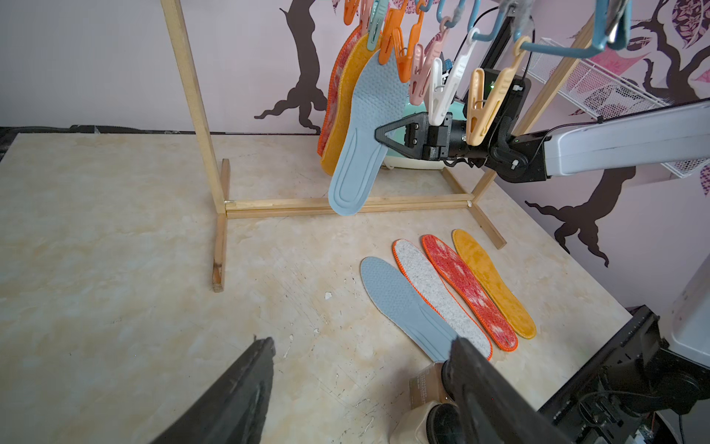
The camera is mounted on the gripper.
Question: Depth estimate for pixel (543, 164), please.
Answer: 32.9 centimetres

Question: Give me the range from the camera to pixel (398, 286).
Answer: 44.7 centimetres

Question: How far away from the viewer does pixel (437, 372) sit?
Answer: 28.8 centimetres

